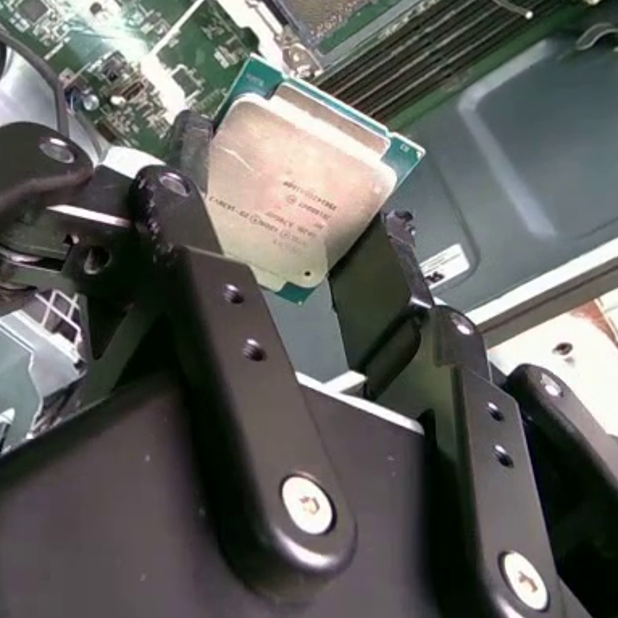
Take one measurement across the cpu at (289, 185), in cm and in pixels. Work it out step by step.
Physical size ≈ 4.2 cm
Edges: (210, 140), (365, 229)
Size in the image = √((365 − 210)² + (229 − 140)²) = 179 px
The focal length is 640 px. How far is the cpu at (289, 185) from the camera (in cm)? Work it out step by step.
Distance = focal length × physical size / size in the image = 640 × 4.2 / 179 = 15.0 cm
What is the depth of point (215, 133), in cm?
14.0
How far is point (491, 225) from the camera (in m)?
0.250
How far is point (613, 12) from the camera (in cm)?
28.7
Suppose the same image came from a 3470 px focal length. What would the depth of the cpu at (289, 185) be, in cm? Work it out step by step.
Distance = focal length × physical size / size in the image = 3470 × 4.2 / 179 = 81.4 cm
